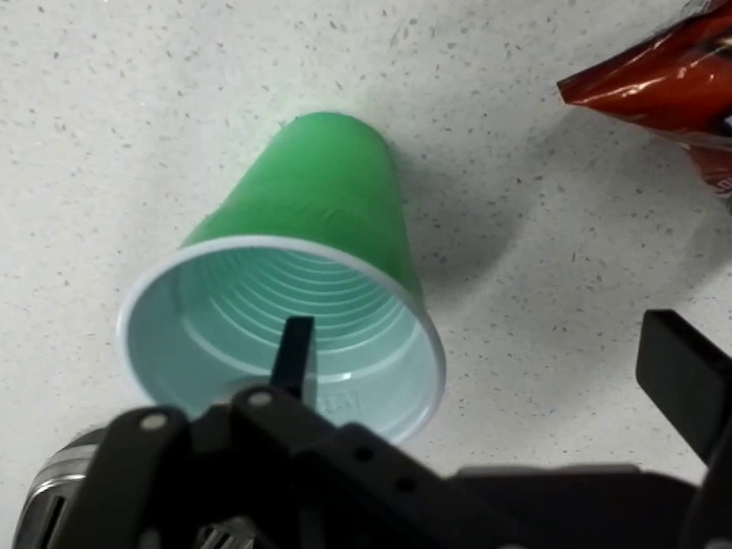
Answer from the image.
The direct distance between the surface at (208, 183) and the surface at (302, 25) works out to 8.4cm.
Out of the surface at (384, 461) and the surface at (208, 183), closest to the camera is the surface at (384, 461).
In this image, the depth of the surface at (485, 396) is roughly 34.6cm.
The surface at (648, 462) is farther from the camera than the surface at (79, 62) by 12.9cm.
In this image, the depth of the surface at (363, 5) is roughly 22.1cm.
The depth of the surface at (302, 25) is 22.7cm.
